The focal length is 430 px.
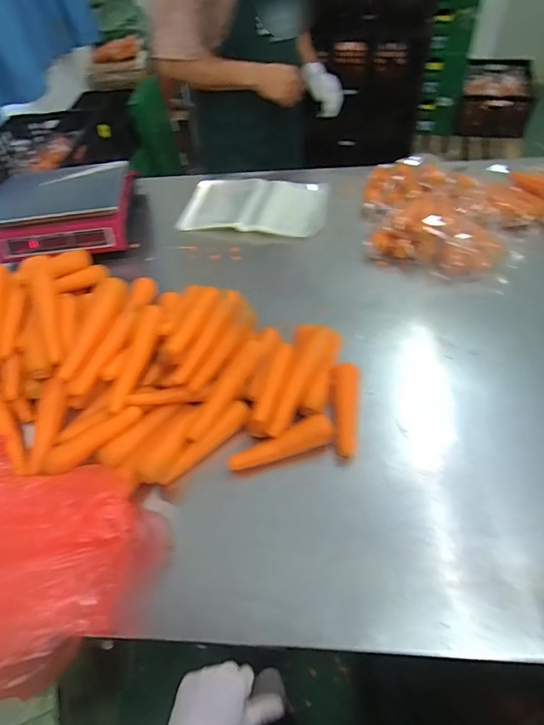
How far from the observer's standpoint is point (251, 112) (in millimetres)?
1177

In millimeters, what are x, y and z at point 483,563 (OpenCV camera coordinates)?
(261, 248, 534)

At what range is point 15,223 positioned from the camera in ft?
3.123

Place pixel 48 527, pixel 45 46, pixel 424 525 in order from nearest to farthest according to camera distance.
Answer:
1. pixel 48 527
2. pixel 424 525
3. pixel 45 46

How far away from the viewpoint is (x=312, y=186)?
1072 millimetres

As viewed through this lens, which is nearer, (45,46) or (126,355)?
(126,355)

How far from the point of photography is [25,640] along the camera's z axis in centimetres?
46.2

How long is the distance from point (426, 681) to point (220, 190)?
1.266 metres

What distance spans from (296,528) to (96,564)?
0.257 metres

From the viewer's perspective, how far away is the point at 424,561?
1.821ft

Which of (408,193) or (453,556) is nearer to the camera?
(453,556)

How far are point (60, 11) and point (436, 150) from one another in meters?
1.831

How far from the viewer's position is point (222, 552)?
0.580m

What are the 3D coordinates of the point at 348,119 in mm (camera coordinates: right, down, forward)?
(303, -964, 1718)

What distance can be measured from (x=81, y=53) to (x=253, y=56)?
1.572 meters

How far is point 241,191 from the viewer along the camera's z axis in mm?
1071

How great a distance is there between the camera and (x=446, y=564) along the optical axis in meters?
0.546

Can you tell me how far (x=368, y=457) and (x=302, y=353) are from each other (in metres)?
0.185

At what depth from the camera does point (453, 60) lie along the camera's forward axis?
72.34 inches

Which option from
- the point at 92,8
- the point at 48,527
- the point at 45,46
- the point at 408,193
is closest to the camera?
the point at 48,527

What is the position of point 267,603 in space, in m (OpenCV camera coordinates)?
(-0.005, 0.301, 0.541)

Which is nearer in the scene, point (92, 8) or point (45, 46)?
point (45, 46)

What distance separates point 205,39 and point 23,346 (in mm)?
881
